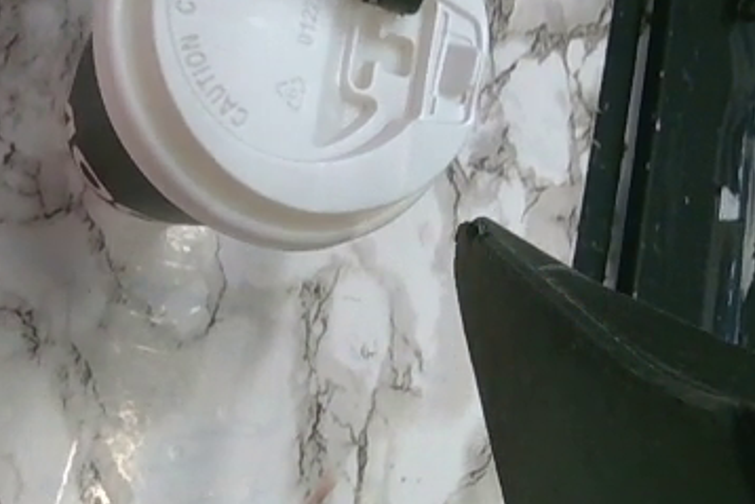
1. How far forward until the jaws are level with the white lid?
approx. 2.7 cm
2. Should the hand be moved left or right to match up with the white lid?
right
